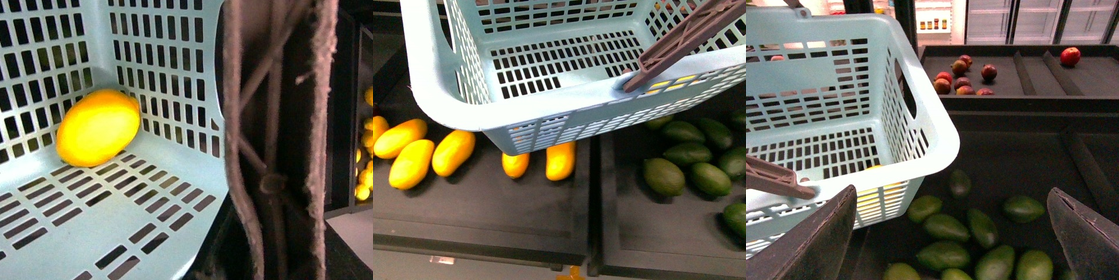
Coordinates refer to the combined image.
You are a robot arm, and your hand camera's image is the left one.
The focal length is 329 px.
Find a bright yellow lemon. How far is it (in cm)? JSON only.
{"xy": [97, 126], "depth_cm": 14.8}
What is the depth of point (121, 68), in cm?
16.6
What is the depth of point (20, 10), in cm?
13.4
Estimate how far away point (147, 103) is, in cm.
16.3
